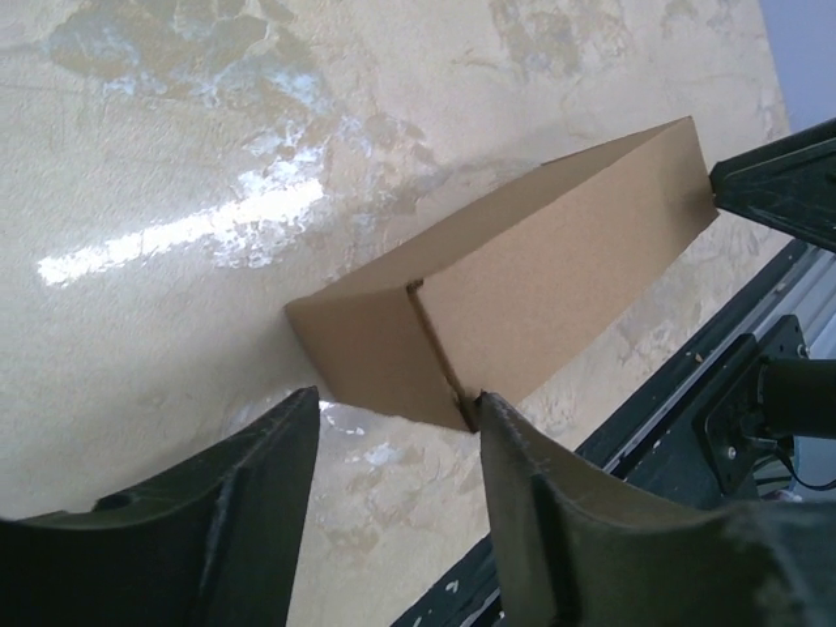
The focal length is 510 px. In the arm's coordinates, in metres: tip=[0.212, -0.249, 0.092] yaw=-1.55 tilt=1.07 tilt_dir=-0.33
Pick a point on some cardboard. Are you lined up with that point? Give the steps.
Cardboard: at (500, 293)
Going straight down, the gripper lands at: (301, 394)
Offset right in the picture ≈ 0.029 m
Offset up in the picture ≈ 0.032 m
Picture right, in the arm's axes = (cos(yaw), sin(yaw)) = (cos(-1.55), sin(-1.55)) = (0.021, -1.000)
Picture up, in the arm's axes = (-sin(yaw), cos(yaw)) = (1.000, 0.021)
Move = offset right * picture right + offset up * picture up = 0.029 * (0.021, -1.000) + 0.032 * (1.000, 0.021) = (0.033, -0.028) m
Goal = tip + move = (0.212, -0.249) + (0.033, -0.028) = (0.245, -0.277) m
Length of the move = sqrt(0.033^2 + (-0.028)^2) = 0.043 m
Lined up (within 0.02 m)? 0.043 >= 0.02, so no
